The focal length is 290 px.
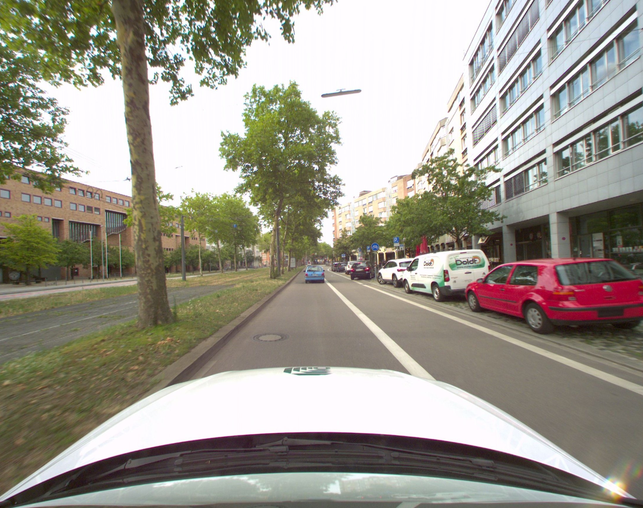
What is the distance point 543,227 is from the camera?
23.0m

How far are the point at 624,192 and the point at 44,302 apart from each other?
2688 centimetres

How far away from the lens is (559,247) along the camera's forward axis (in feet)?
56.0

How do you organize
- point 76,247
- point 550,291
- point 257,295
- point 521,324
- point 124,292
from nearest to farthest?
point 550,291, point 521,324, point 257,295, point 124,292, point 76,247

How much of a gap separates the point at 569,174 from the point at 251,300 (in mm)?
17576

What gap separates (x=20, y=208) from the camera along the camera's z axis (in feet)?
157

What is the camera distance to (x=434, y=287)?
36.2 feet

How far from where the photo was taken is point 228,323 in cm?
636

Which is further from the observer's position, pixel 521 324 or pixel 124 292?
pixel 124 292

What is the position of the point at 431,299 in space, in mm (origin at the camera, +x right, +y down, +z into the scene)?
(4183, 1743, 11321)

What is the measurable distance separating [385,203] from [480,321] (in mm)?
74053

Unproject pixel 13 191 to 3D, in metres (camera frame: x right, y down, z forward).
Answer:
(-54.26, -10.85, 46.81)

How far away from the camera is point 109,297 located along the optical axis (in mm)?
16006

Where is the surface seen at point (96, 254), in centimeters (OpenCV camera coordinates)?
(-4081, 5, 4879)

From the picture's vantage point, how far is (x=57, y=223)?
180 feet

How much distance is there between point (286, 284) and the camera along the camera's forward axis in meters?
20.0

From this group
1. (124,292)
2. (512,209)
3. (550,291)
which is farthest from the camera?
(512,209)

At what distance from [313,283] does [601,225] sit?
803 inches

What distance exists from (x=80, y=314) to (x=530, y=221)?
2679cm

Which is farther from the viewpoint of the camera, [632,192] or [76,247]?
[76,247]

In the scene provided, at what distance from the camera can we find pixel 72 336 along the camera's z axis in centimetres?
665

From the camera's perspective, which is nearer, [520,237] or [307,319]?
[307,319]

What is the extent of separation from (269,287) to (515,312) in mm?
11599
